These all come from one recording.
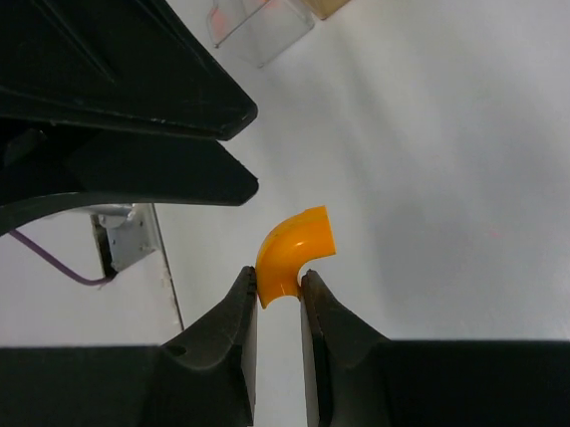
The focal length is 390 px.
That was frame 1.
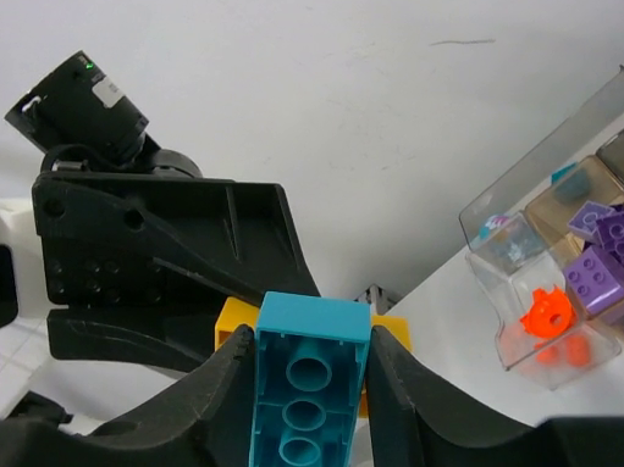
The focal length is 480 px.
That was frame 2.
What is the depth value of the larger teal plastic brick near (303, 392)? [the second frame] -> 13.8 cm
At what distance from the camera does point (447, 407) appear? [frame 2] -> 8.0 cm
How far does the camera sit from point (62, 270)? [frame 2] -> 21.0 cm
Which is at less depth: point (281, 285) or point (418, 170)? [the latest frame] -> point (281, 285)
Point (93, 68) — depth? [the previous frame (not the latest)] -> 9.8 cm
